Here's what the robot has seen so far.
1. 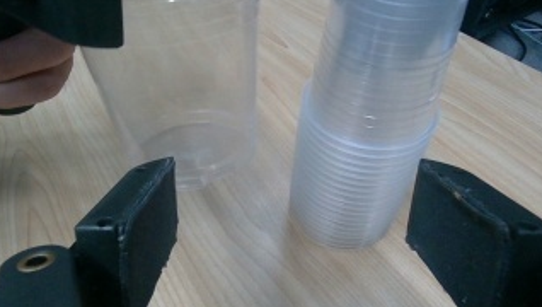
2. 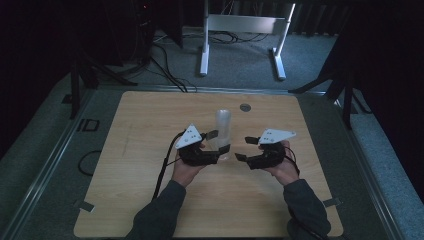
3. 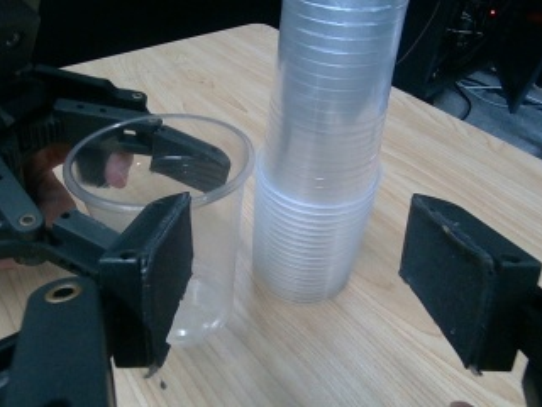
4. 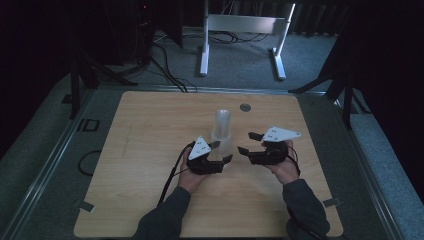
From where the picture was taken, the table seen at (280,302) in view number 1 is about 213 millimetres away.
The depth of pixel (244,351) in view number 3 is 222 millimetres.
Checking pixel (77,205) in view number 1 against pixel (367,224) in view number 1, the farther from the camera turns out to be pixel (77,205) in view number 1.
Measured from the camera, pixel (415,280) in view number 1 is 226 millimetres away.
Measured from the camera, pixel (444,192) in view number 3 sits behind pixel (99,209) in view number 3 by 206 millimetres.
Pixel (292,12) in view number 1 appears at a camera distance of 473 millimetres.
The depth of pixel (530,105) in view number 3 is 1725 millimetres.
